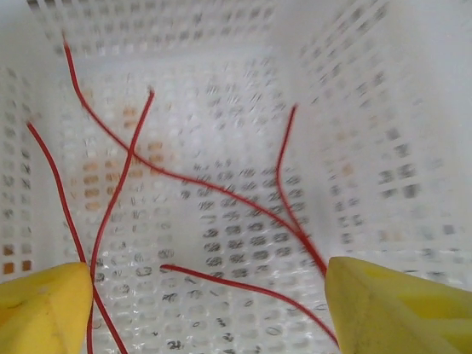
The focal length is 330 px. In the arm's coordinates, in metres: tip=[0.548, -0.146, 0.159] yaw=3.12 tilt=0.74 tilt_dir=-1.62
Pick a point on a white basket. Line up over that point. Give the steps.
White basket: pixel (238, 35)
Going straight down, the gripper lands at: (201, 264)
Error right in the image ≈ 0.028 m
Error up in the image ≈ 0.167 m
Image right, in the arm's axes = (cos(yaw), sin(yaw)) = (cos(3.12), sin(3.12)) = (-1.000, 0.022)
Image up, in the arm's axes = (-sin(yaw), cos(yaw)) = (-0.022, -1.000)
Move = error right × image right + error up × image up = 0.028 × (-1.000, 0.022) + 0.167 × (-0.022, -1.000) = (-0.032, -0.166) m
Goal = tip + move = (0.548, -0.146) + (-0.032, -0.166) = (0.516, -0.312) m
Distance to move = √((-0.032)² + (-0.166)²) = 0.169 m
Lined up before moving (within 0.02 m)? 0.169 ≥ 0.02, so no
